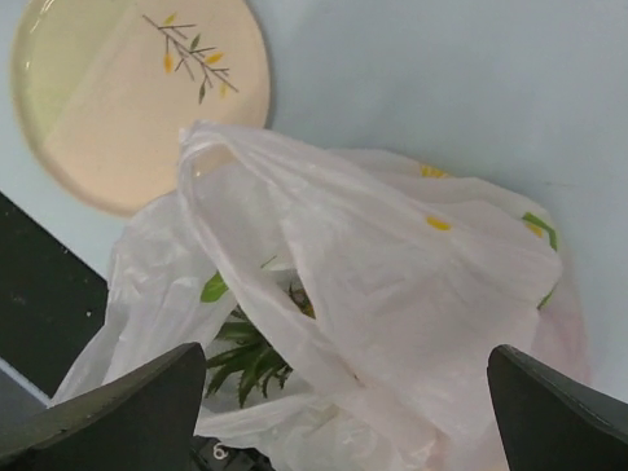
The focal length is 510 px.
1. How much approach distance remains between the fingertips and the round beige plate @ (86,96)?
29.6 cm.
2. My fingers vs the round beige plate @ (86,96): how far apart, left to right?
Left 21.1 cm.
